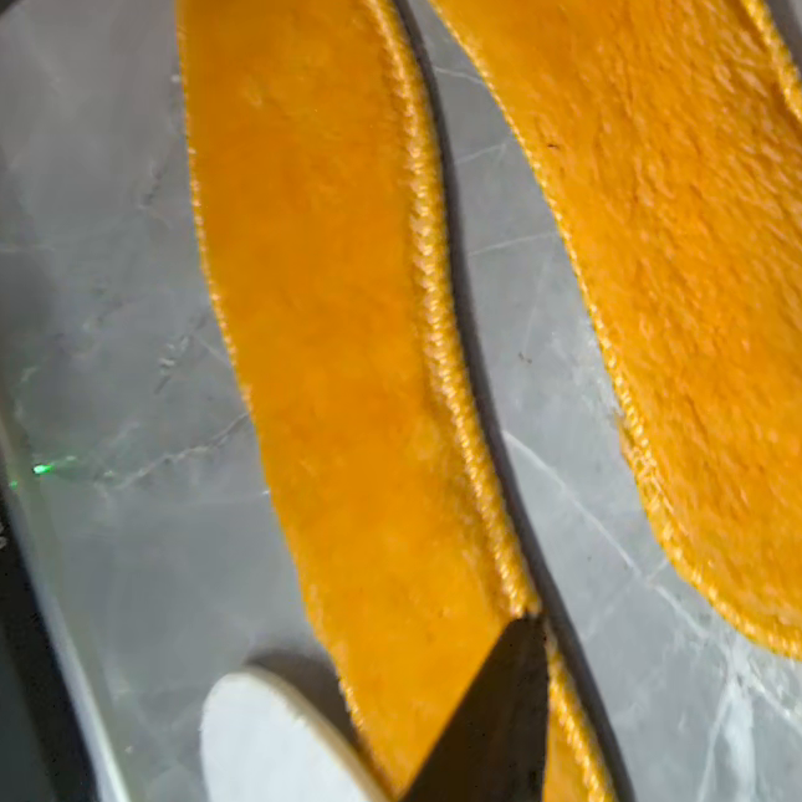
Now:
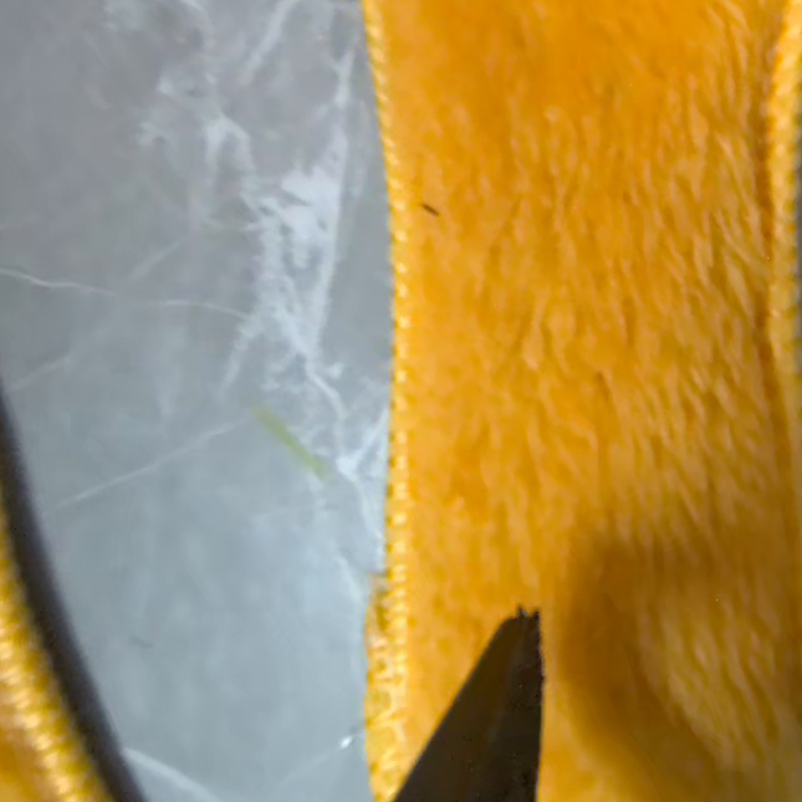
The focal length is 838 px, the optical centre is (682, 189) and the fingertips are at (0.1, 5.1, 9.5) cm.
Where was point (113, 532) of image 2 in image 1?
[517, 276]
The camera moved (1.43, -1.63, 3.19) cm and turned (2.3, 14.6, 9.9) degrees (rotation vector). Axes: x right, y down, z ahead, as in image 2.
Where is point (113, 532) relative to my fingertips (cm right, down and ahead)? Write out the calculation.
In image 1: (517, 276)
Lens distortion: small
Without the rotation = (517, 276) rotated by (-2.3, -14.6, -9.9) degrees = (300, 368)
Parallax in x = 300 - 113 = 187 px
Pixels from centre = 300 - 682 = -382 px
Depth = (focal length * move right - pixels from centre * move ahead) / parallax = (838 * 1.43 - (-382) * 3.19) / 187 = (1198.34 - (-1218.58)) / 187 = 2416.92 / 187 = 12.9 cm
Right of the camera: about -8.8 cm
Down from the camera: about 4.9 cm
Offset = (right, down, depth) - fingertips = (-8.8, 4.9, 12.9) - (0.1, 5.1, 9.5) = (-8.9, -0.2, 3.4) cm
Would closing now pinch that exact spot? no
